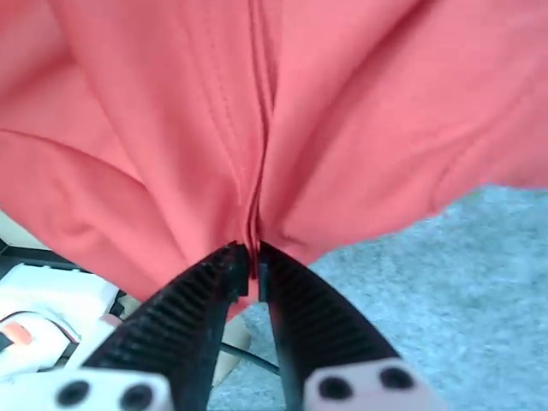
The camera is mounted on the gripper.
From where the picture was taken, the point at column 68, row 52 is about 11 centimeters away.
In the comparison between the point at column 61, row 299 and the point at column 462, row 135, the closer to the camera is the point at column 462, row 135.
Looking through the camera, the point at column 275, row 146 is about 11 centimeters away.
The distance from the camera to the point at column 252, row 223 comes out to 13 centimeters.
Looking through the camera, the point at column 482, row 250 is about 13 centimeters away.
